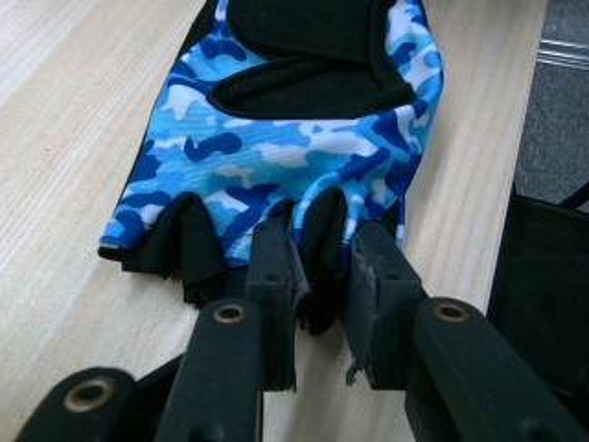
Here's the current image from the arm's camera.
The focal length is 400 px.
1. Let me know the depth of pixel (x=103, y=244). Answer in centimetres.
9.1
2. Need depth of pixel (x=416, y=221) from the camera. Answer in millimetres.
121
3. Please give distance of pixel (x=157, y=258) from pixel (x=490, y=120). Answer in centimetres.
11.6
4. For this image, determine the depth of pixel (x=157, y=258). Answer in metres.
0.094
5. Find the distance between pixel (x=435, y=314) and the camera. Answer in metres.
0.067
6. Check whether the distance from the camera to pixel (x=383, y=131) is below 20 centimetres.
yes
